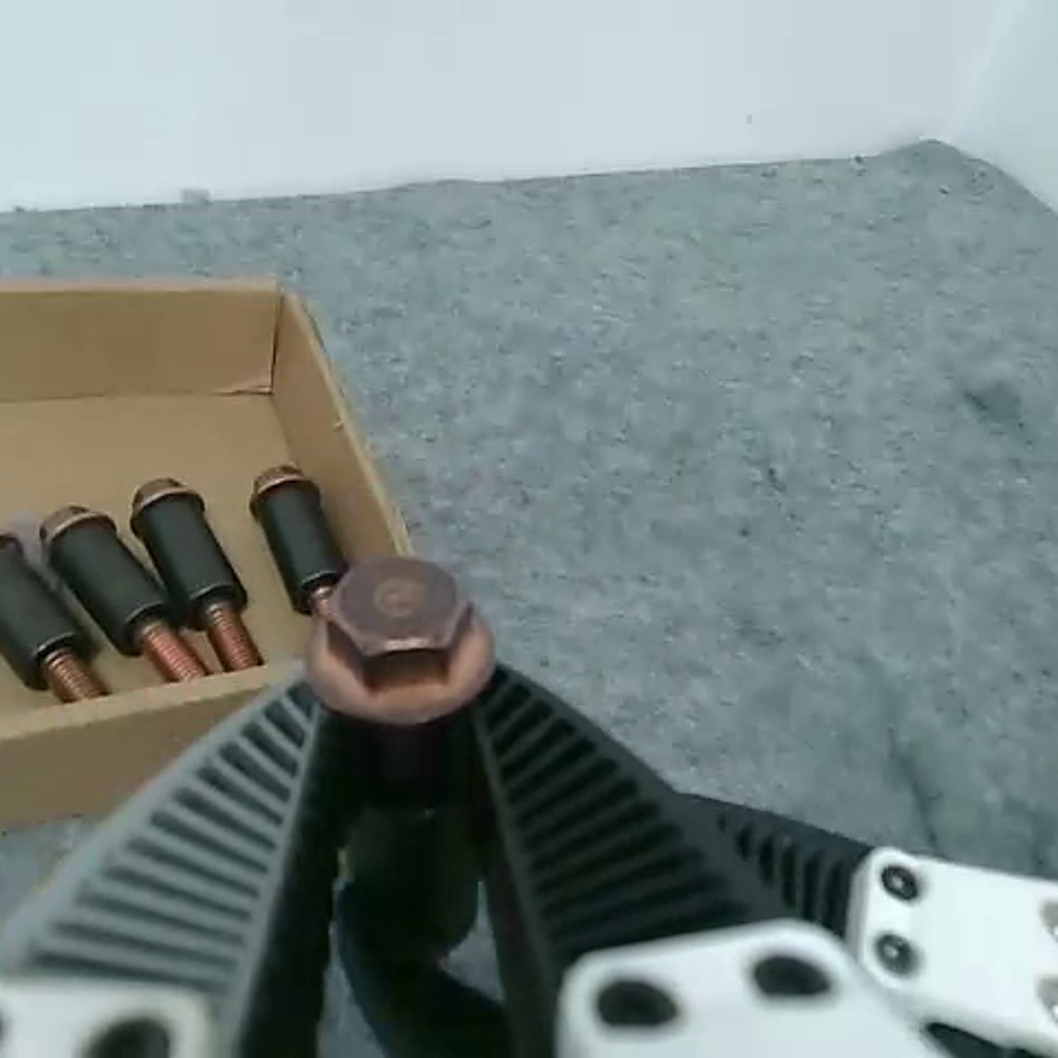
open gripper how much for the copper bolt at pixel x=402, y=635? 2.0cm.
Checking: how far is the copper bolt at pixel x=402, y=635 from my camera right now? 11.5cm.
